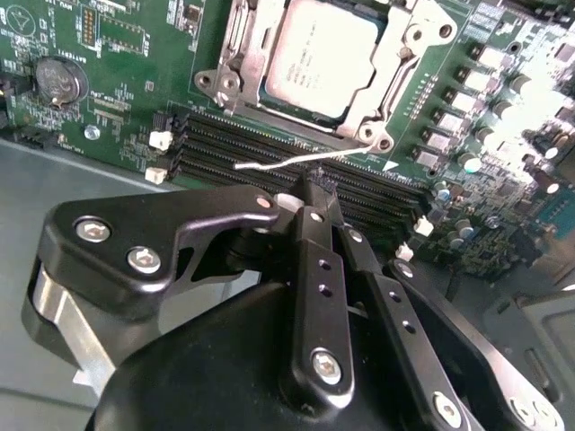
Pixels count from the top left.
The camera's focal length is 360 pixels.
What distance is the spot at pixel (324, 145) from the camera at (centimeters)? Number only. 18.4
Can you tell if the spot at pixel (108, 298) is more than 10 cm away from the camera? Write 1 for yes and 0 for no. 0
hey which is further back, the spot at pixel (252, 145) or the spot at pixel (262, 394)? spot at pixel (252, 145)
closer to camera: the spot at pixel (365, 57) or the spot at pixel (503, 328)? spot at pixel (365, 57)
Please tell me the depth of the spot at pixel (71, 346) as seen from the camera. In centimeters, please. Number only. 7.1
